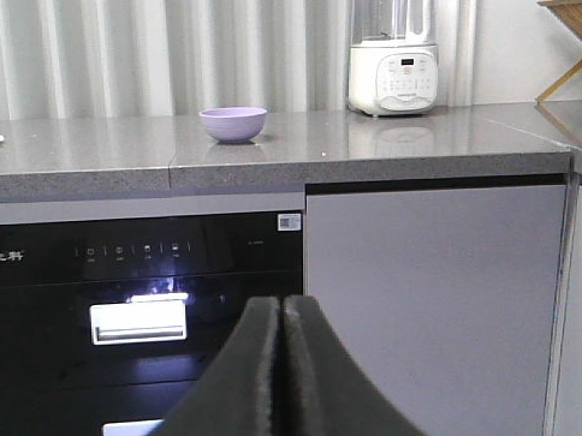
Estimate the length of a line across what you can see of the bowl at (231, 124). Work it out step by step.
True size ≈ 11.2 cm
Endpoints: (203, 124), (262, 124)
Apparent size = 262 − 203 = 59 px
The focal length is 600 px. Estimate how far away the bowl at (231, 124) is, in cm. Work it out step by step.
Distance = focal length × true size / apparent size = 600 × 11.2 / 59 = 113.9 cm
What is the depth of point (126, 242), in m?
1.010
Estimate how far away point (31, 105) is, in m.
1.582
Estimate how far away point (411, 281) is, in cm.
106.2
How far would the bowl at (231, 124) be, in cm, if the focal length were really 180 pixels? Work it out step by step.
Distance = focal length × true size / apparent size = 180 × 11.2 / 59 = 34.2 cm
